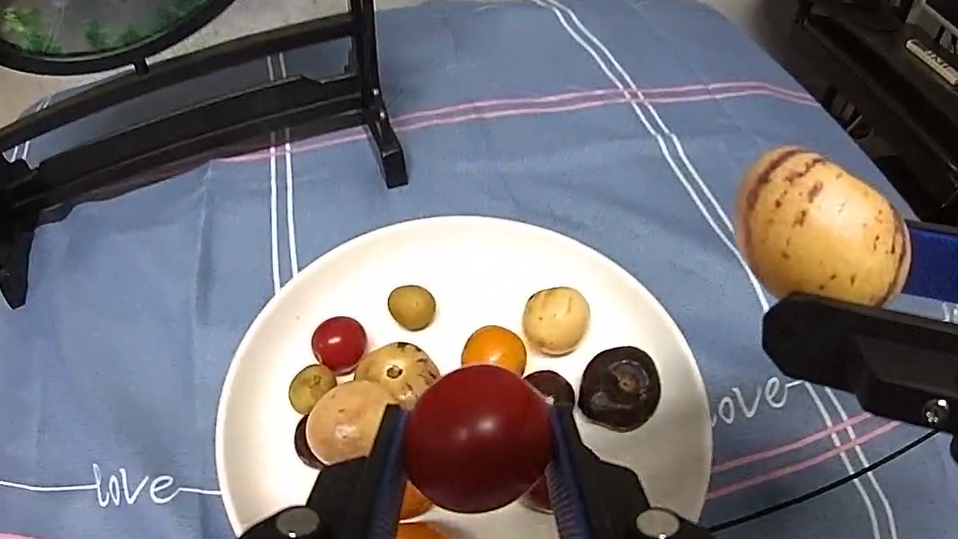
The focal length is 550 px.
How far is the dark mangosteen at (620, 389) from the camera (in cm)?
29.4
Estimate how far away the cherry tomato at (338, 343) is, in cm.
30.0
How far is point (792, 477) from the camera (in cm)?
26.8
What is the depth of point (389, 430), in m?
0.108
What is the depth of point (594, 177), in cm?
40.4
